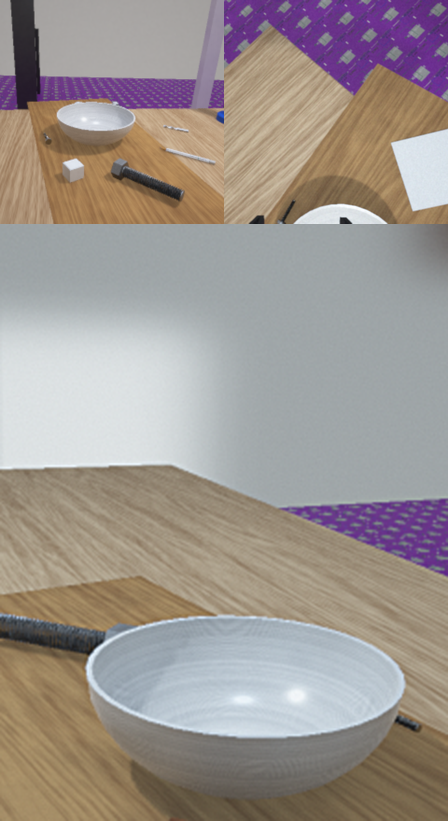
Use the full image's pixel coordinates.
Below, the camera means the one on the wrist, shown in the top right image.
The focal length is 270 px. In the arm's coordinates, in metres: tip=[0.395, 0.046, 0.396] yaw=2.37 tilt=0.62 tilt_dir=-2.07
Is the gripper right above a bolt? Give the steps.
Bolt: at (286, 213)
Going straight down, the gripper lands at: (340, 202)
Gap right in the image ≈ -0.082 m
Gap up in the image ≈ -0.019 m
Image right, in the arm's axes = (cos(yaw), sin(yaw)) = (cos(2.37), sin(2.37)) = (-0.717, 0.697)
Image up, in the arm's axes = (-sin(yaw), cos(yaw)) = (-0.697, -0.717)
Move = gap right · image right + gap up · image up = -0.082 · (-0.717, 0.697) + (-0.019) · (-0.697, -0.717) = (0.072, -0.044) m
Goal = tip + move = (0.395, 0.046) + (0.072, -0.044) = (0.467, 0.002) m
Distance to move = √(0.072² + (-0.044)²) = 0.084 m
Lined up (within 0.02 m)? 0.084 ≥ 0.02, so no
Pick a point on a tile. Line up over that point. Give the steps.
Tile: at (437, 169)
Going straight down, the gripper lands at: (340, 202)
Gap right in the image ≈ 0.144 m
Gap up in the image ≈ 0.051 m
Image right, in the arm's axes = (cos(yaw), sin(yaw)) = (cos(2.37), sin(2.37)) = (-0.717, 0.697)
Image up, in the arm's axes = (-sin(yaw), cos(yaw)) = (-0.697, -0.717)
Move = gap right · image right + gap up · image up = 0.144 · (-0.717, 0.697) + 0.051 · (-0.697, -0.717) = (-0.139, 0.064) m
Goal = tip + move = (0.395, 0.046) + (-0.139, 0.064) = (0.256, 0.110) m
Distance to move = √((-0.139)² + 0.064²) = 0.153 m
Lined up to begin with (within 0.02 m)? 0.153 ≥ 0.02, so no
